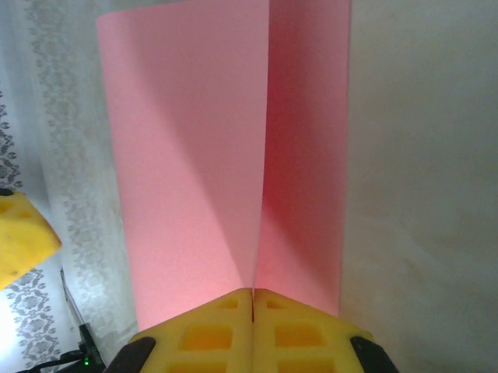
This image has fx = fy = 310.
To center the gripper's aim on the paper at column 187, row 67, which vertical direction in the camera picture?
[A] down
[B] up
[B]
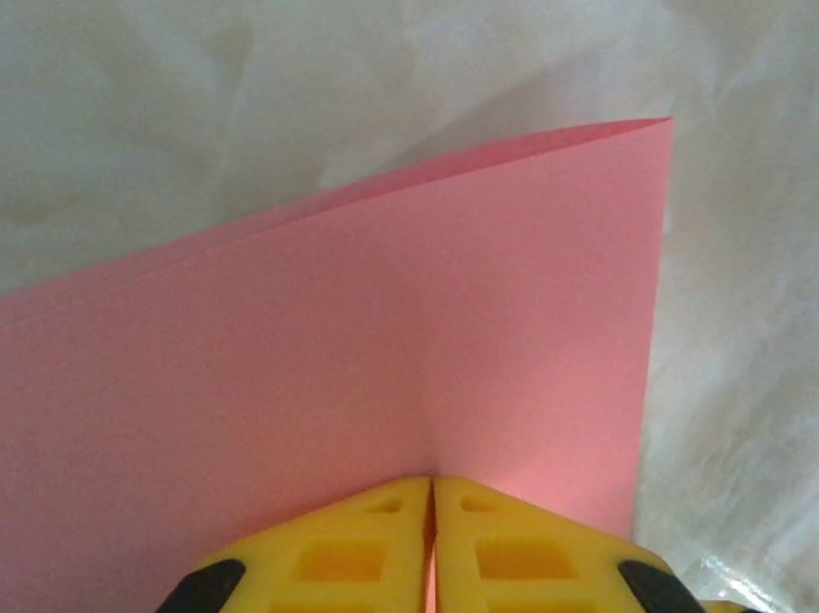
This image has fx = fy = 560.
To center the gripper's aim on the paper at column 441, row 315, which vertical direction in the camera picture?
[A] down
[B] up
[B]
